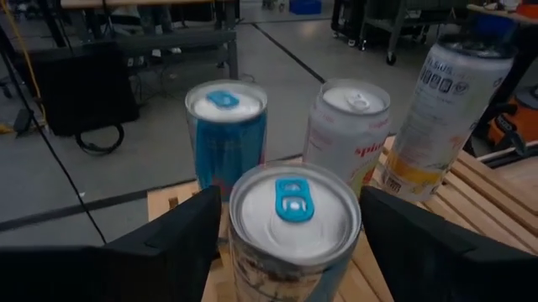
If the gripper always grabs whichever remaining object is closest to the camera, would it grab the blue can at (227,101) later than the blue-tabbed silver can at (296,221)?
yes
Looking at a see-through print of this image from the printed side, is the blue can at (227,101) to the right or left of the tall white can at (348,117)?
left
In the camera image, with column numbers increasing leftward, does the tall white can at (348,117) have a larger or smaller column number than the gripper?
smaller
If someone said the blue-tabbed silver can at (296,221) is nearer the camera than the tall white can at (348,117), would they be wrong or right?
right
